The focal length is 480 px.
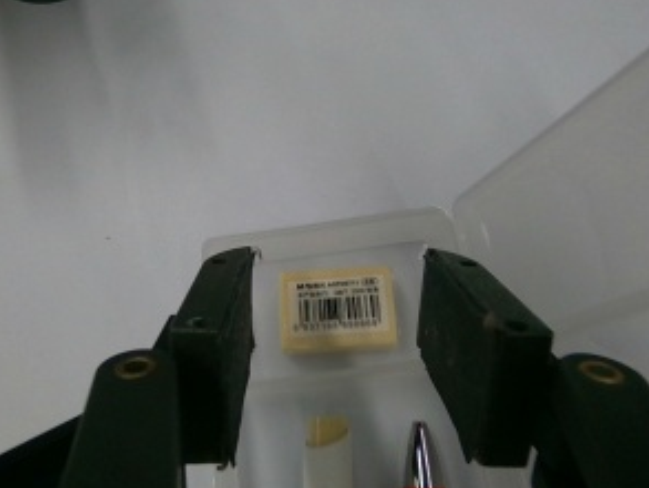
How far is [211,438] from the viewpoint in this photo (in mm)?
74

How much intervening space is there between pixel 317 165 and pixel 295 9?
7.6cm

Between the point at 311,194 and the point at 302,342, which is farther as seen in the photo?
the point at 311,194

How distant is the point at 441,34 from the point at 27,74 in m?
0.167

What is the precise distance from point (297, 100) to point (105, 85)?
7.8 cm

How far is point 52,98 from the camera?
183 mm

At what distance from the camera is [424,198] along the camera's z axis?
163mm

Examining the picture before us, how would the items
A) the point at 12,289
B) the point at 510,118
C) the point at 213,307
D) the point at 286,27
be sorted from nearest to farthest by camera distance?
the point at 213,307 < the point at 12,289 < the point at 510,118 < the point at 286,27

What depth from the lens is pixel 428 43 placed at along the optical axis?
0.190 meters

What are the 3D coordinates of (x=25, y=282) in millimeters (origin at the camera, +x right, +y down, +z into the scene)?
(-100, 13, 153)

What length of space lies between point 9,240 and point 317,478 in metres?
0.129

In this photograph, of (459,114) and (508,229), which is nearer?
(508,229)

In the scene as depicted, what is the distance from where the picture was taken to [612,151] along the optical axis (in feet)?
0.379

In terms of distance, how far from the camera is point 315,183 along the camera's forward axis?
6.52 inches

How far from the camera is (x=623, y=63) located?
0.183 m

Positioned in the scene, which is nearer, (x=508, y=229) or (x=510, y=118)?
(x=508, y=229)

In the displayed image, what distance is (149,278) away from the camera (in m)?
0.153

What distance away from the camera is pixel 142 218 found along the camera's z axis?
6.35 inches

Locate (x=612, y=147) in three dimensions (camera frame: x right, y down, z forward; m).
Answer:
(0.066, -0.022, 0.116)

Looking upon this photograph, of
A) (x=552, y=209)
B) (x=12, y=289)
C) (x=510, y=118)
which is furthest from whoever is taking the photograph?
(x=510, y=118)

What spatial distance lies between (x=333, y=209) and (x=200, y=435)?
0.100m

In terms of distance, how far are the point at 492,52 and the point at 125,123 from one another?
141mm

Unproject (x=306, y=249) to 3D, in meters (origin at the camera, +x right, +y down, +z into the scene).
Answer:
(-0.006, 0.002, 0.156)
